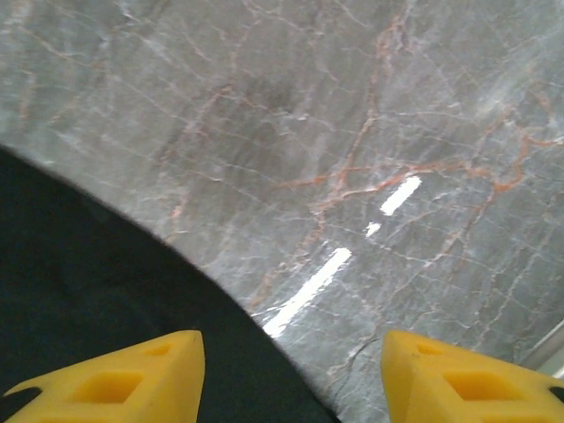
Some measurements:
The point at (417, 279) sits 16.8 centimeters from the camera.
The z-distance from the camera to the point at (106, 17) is 13.1 centimeters.
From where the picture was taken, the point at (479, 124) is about 15.0 centimeters away.
